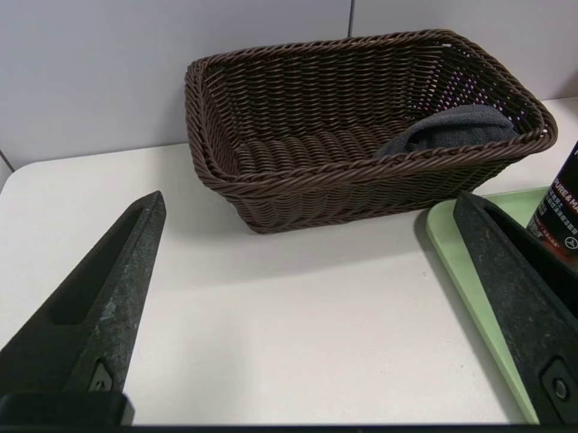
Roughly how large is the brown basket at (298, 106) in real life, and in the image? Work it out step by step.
Real size ≈ 29.8 cm
Edge pixels: (191, 150), (539, 102)
Size in pixels = √((539 - 191)² + (150 - 102)²) = 351 px
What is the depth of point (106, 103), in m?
0.42
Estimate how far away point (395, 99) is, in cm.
45.4
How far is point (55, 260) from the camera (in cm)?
36.1
